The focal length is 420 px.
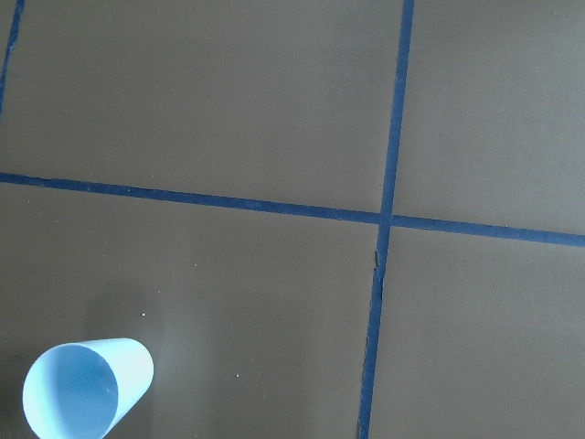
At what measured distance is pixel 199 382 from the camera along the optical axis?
1.255 ft

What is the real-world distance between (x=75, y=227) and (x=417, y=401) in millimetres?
353

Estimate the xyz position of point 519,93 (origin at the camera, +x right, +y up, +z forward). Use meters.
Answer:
(0.204, 0.112, 0.380)

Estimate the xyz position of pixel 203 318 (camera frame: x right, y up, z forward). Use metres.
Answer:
(-0.083, -0.092, 0.388)

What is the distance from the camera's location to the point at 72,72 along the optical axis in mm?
423

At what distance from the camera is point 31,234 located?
0.411 m

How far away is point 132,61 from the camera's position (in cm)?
41.9

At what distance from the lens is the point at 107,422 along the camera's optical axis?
335 mm

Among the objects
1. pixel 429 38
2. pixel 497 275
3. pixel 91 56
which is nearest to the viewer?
pixel 497 275

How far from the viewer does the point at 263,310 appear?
0.383 metres

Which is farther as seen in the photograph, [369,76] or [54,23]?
[54,23]

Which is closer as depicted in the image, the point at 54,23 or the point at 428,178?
the point at 428,178

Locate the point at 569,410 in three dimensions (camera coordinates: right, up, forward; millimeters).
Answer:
(231, -161, 352)

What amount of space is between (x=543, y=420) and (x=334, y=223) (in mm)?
241

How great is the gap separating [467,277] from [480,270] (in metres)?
0.013

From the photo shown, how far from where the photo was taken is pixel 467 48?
1.275 feet

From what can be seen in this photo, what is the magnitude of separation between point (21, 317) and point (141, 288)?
0.122 meters

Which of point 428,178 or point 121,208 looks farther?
point 121,208

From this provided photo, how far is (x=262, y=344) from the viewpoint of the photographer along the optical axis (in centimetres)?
38.1

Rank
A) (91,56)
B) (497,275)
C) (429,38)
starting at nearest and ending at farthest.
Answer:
(497,275)
(429,38)
(91,56)

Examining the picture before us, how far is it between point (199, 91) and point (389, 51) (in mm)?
184

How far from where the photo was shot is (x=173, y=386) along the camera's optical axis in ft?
1.262

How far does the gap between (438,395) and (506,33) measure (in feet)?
1.084
